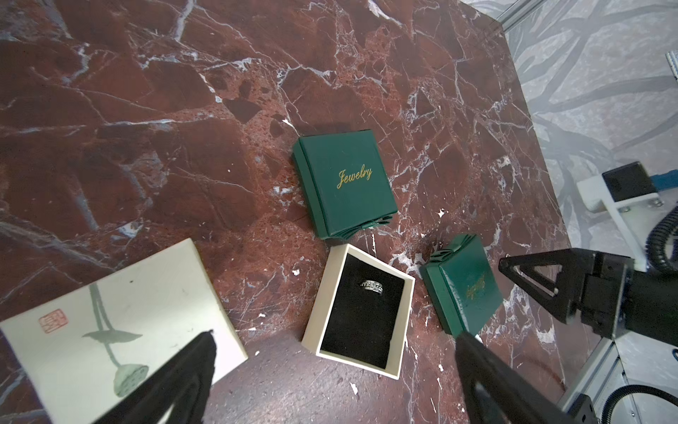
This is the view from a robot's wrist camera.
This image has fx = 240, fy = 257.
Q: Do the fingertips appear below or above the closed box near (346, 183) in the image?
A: Below
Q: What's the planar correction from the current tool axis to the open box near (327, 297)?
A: Left: 0.8 cm, then down: 6.4 cm
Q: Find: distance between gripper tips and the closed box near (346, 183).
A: Approximately 14.3 cm
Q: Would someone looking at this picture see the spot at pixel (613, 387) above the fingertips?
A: No
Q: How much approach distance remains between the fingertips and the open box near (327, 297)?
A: Approximately 8.6 cm
